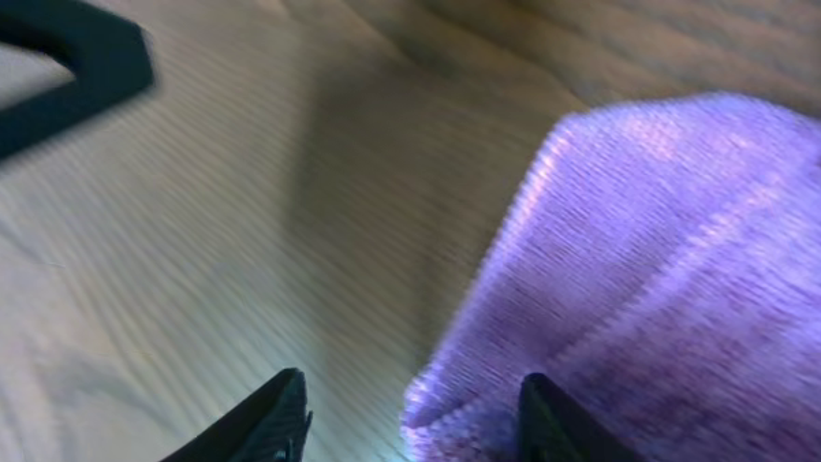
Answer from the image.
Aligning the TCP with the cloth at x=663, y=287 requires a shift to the right.
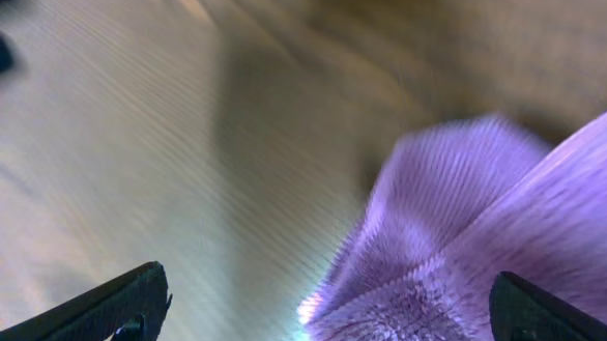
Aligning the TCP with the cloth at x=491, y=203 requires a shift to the right.
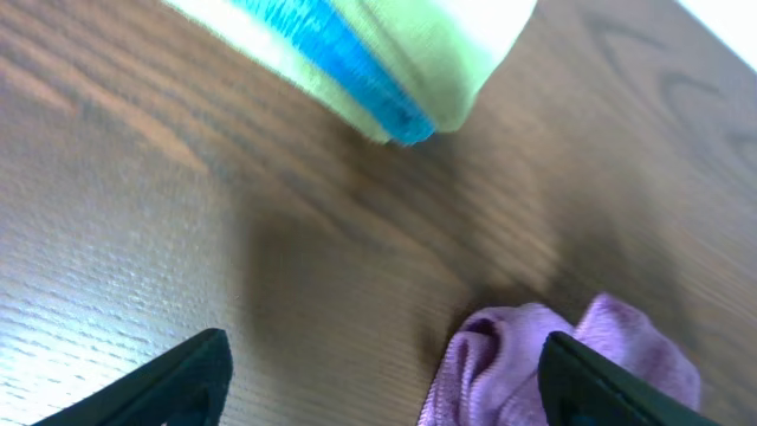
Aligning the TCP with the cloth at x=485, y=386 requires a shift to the right.
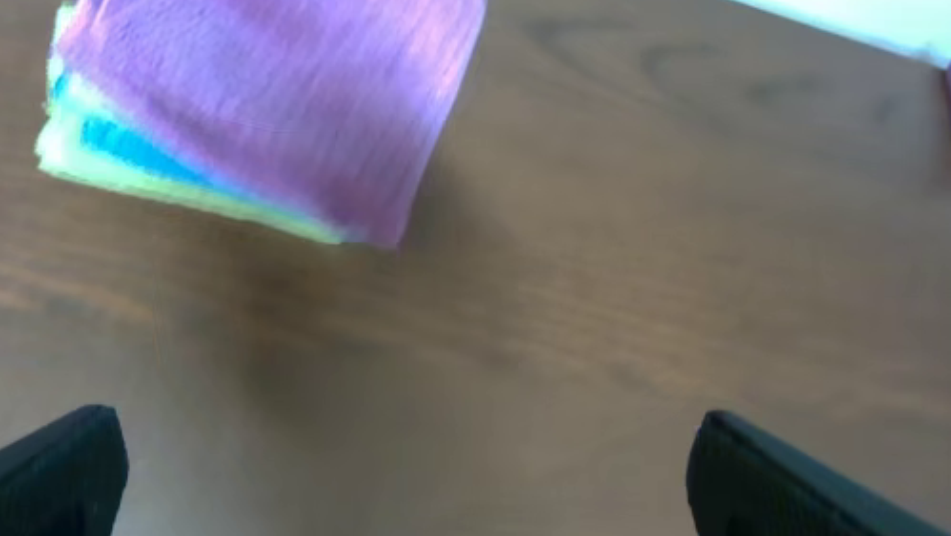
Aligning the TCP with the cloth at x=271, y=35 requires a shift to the left.
